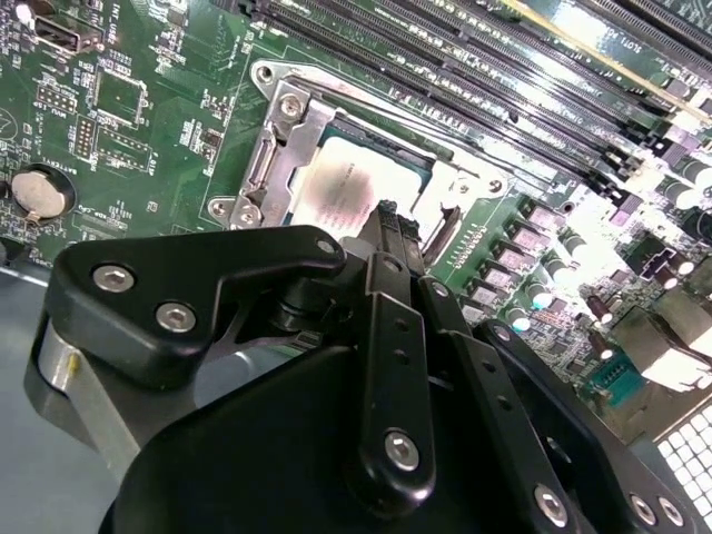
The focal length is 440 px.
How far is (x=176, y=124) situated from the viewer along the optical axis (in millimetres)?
161

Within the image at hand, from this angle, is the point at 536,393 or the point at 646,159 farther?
the point at 646,159

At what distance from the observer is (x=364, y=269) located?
11.9cm

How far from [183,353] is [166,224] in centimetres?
13.1

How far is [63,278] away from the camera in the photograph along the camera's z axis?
6.7cm

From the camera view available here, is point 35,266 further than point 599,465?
Yes

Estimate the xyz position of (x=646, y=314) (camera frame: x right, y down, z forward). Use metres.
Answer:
(0.130, 0.022, 0.194)

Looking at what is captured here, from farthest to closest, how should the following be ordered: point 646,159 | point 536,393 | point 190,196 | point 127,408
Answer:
point 190,196
point 646,159
point 536,393
point 127,408

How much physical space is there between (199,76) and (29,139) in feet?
0.240

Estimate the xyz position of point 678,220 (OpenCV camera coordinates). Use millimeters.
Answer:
(131, -18, 176)

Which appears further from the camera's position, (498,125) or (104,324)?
(498,125)

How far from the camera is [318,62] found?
14.8 cm

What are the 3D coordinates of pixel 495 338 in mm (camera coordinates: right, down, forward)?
(37, 19, 114)

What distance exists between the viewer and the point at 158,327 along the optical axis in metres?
0.068

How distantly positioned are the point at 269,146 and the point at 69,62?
0.074 m

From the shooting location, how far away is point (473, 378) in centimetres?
8.7

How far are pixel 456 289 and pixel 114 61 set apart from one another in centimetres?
15.9

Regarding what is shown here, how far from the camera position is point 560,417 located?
9.7 centimetres

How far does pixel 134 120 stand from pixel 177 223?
0.139ft

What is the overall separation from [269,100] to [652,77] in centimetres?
13.1

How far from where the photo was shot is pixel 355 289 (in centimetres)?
11.1

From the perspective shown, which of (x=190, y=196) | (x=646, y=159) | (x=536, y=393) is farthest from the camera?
(x=190, y=196)

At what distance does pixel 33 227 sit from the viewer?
0.608 feet
